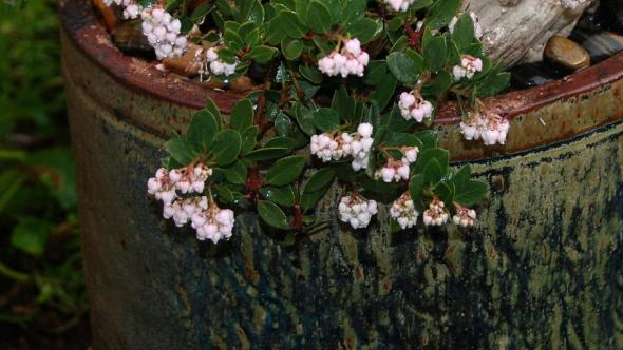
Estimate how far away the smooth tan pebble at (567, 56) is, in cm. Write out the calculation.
Edges: (549, 39), (587, 66)
Physical span ≈ 2.8 cm
Span in the image = √((587 − 549)² + (66 − 39)²) = 47 px
Focal length ≈ 2260 px
Depth = focal length × physical span / span in the image = 2260 × 2.8 / 47 = 134.6 cm
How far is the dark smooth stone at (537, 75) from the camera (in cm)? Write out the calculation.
Edges: (510, 83), (557, 73)
Physical span ≈ 2.8 cm
Span in the image = √((557 − 510)² + (83 − 73)²) = 48 px
Depth = focal length × physical span / span in the image = 2260 × 2.8 / 48 = 131.8 cm
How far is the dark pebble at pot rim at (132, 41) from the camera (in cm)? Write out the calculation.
Edges: (116, 26), (151, 57)
Physical span ≈ 2.8 cm
Span in the image = √((151 − 116)² + (57 − 26)²) = 47 px
Depth = focal length × physical span / span in the image = 2260 × 2.8 / 47 = 134.6 cm
